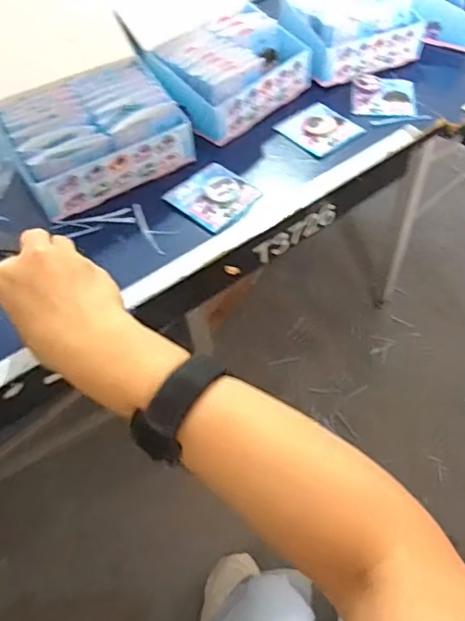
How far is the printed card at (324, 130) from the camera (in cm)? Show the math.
Endpoints: (274, 129), (364, 132)
Actual size ≈ 9.6 cm
Size in the image = √((364 − 274)² + (132 − 129)²) = 90 px
Focal length ≈ 530 px
Depth = focal length × actual size ÷ size in the image = 530 × 9.6 ÷ 90 = 56.5 cm
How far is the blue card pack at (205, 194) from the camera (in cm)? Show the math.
Endpoints: (162, 199), (261, 192)
Actual size ≈ 9.2 cm
Size in the image = √((261 − 162)² + (199 − 192)²) = 99 px
Depth = focal length × actual size ÷ size in the image = 530 × 9.2 ÷ 99 = 49.3 cm
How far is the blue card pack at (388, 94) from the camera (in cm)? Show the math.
Endpoints: (350, 96), (415, 96)
Actual size ≈ 7.3 cm
Size in the image = 415 − 350 = 65 px
Depth = focal length × actual size ÷ size in the image = 530 × 7.3 ÷ 65 = 59.5 cm
